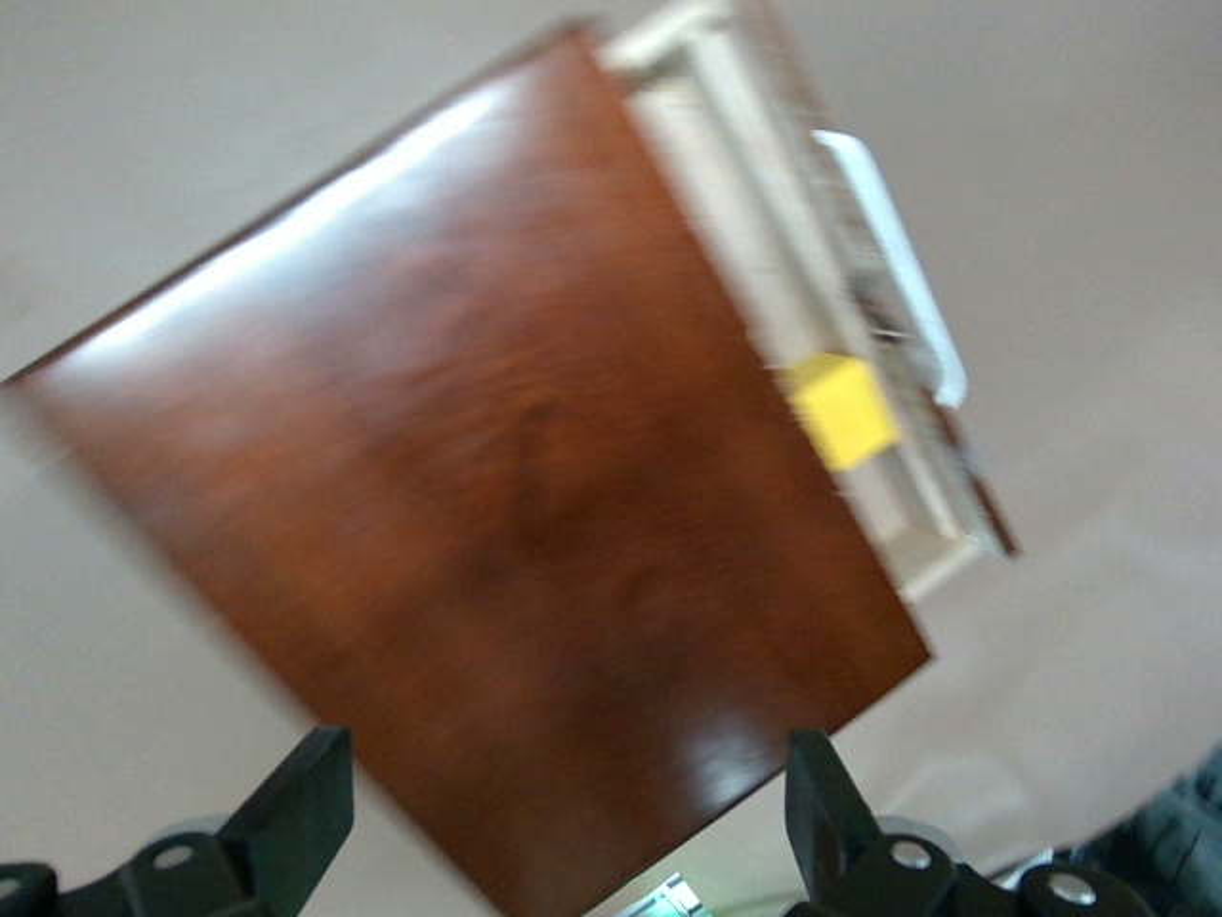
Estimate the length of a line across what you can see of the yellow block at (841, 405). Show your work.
Real span ≈ 6.2 cm
Edge pixels: (816, 355), (867, 457)
Span in pixels = √((867 − 816)² + (457 − 355)²) = 114 px
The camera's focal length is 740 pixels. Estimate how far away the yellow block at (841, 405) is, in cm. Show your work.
Depth = focal length × real span / span in pixels = 740 × 6.2 / 114 = 40.2 cm
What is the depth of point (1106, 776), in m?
0.735
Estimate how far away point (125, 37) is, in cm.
41.7
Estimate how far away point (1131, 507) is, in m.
0.660
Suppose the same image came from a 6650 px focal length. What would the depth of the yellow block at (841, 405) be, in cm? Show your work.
Depth = focal length × real span / span in pixels = 6650 × 6.2 / 114 = 361.7 cm
